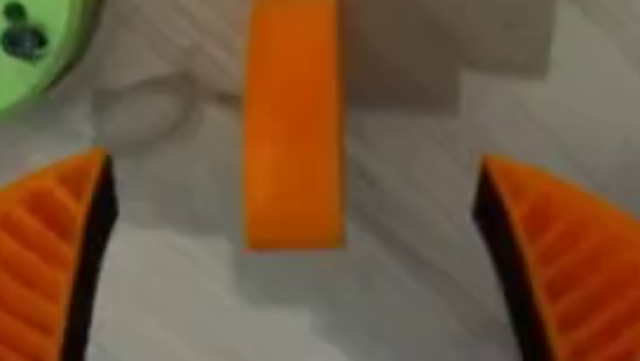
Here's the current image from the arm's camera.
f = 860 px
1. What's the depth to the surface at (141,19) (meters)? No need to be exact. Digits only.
0.24
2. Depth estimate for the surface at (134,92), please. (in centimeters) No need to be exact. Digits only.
25
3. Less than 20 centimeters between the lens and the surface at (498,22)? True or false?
False
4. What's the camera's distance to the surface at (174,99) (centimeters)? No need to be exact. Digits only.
25
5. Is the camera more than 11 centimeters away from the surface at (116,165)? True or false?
True
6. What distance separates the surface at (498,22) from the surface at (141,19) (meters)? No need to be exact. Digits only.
0.10
